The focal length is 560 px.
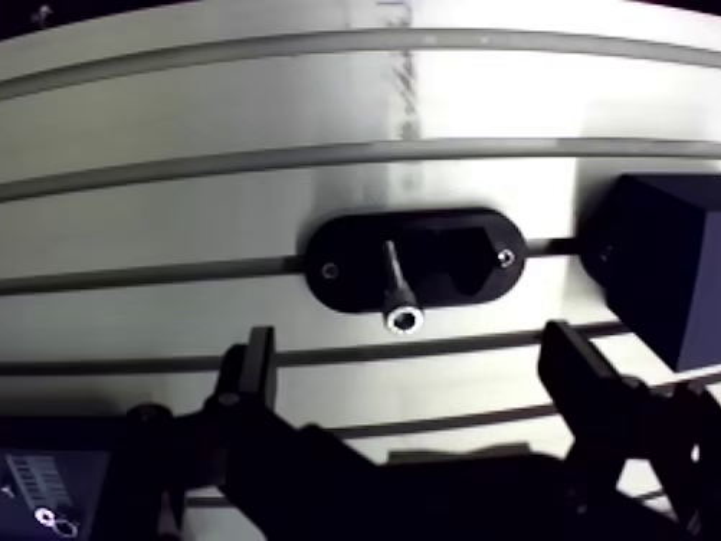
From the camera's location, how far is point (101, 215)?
0.237 metres

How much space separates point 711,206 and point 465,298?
0.121m

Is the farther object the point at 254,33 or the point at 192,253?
the point at 192,253

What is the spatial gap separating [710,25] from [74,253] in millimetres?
348

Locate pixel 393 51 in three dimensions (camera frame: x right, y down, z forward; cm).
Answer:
(1.5, -9.4, 22.4)

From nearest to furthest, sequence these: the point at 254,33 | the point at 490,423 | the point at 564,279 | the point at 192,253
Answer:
the point at 254,33 → the point at 192,253 → the point at 564,279 → the point at 490,423

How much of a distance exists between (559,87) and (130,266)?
220 millimetres

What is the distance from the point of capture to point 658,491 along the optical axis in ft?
1.134

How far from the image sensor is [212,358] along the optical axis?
276 mm

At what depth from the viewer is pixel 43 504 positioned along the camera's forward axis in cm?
28.9

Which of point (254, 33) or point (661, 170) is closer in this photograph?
point (254, 33)

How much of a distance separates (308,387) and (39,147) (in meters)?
0.180

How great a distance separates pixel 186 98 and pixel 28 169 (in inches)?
3.37

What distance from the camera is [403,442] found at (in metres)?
0.301

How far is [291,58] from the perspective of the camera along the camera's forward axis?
0.221 m

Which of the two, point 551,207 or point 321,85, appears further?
point 551,207

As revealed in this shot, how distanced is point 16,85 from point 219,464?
0.208 m

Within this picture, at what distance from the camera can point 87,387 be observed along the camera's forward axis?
27.0 cm

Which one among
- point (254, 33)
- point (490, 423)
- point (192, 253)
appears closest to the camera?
point (254, 33)

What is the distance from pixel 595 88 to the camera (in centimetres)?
23.8

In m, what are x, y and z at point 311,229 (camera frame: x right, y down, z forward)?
(-0.022, -0.019, 0.250)

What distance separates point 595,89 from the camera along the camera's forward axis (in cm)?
23.8

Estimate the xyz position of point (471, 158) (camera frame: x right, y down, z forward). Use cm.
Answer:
(5.1, -5.1, 24.7)
